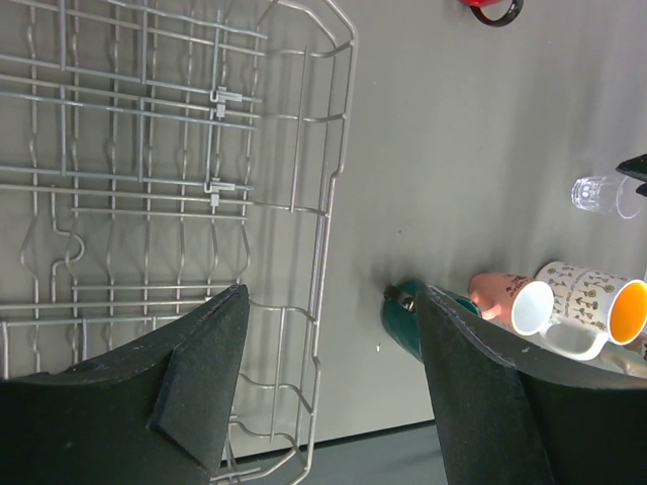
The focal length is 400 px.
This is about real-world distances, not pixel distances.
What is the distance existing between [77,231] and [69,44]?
0.154 meters

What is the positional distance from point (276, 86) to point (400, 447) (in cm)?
49.1

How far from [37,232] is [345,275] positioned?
0.300 metres

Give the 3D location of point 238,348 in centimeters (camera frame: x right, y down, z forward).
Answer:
(-3.1, 3.6, 13.6)

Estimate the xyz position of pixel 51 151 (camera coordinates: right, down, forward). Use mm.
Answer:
(-232, -77, 326)

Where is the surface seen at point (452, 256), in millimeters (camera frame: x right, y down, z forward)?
(164, 17, 522)

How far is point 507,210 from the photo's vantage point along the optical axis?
54.7 cm

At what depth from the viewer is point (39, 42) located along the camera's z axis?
12.23 inches

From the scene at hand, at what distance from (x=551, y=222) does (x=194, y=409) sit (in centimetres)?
61.9

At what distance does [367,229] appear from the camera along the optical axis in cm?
46.3

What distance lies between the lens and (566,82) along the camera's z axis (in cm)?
54.8

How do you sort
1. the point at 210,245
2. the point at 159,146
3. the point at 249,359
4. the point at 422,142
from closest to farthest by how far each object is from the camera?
the point at 159,146
the point at 210,245
the point at 249,359
the point at 422,142

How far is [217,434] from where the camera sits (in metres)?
0.112

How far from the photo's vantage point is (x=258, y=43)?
1.239 ft

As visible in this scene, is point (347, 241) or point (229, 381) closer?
point (229, 381)

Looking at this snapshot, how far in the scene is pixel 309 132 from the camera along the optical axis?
41.4 cm

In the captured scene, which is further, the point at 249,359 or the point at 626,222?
the point at 626,222

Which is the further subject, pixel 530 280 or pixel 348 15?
pixel 530 280

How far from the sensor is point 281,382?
1.494 feet

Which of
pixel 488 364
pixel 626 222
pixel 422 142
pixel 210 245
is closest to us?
pixel 488 364

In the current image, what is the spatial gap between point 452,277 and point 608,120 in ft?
1.173

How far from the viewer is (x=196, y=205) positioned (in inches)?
14.99

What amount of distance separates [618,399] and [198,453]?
91mm

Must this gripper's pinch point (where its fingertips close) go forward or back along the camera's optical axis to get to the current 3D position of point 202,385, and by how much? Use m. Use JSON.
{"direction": "back", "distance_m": 0.049}

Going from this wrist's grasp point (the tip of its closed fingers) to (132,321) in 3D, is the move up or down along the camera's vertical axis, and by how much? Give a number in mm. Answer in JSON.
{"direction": "down", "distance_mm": 56}

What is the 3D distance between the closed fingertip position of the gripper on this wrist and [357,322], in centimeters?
34.3

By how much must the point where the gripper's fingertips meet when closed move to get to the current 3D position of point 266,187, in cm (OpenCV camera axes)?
(-6.5, -7.6, 25.7)
